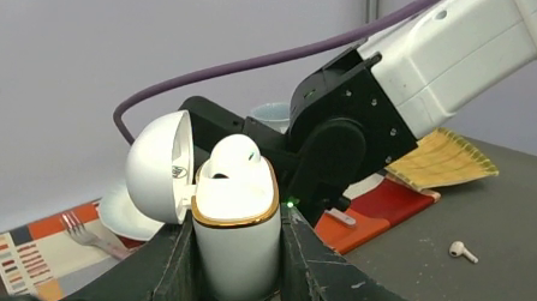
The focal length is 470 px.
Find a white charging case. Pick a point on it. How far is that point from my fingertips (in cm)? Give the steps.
Where the fingertips would meet: pixel (239, 217), depth ≈ 14.9 cm
White charging case: pixel (232, 200), depth ≈ 11.7 cm
Ahead = object depth - fingertip depth = 11.7 - 14.9 = -3.2 cm
Right of the fingertips ≈ -0.2 cm
Down from the fingertips ≈ -0.8 cm
Distance = √(ahead² + right² + down²) = √((-3.2)² + (-0.2)² + (-0.8)²) = 3.3 cm
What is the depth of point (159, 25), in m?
0.739
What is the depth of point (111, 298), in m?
0.079
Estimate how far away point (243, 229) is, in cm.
11.1
